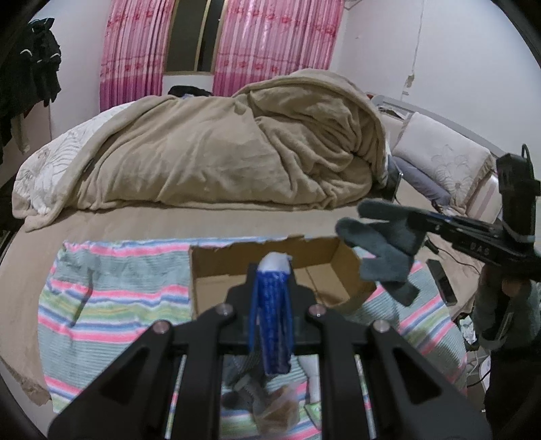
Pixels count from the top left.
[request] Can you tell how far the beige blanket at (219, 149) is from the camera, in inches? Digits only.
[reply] 18.5
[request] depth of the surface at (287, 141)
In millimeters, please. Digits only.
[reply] 522
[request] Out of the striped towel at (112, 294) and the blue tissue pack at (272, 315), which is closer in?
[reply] blue tissue pack
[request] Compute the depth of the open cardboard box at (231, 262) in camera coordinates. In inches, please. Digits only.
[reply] 12.2
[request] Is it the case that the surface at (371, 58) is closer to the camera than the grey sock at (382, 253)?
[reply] No.
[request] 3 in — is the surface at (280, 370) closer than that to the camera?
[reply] No.
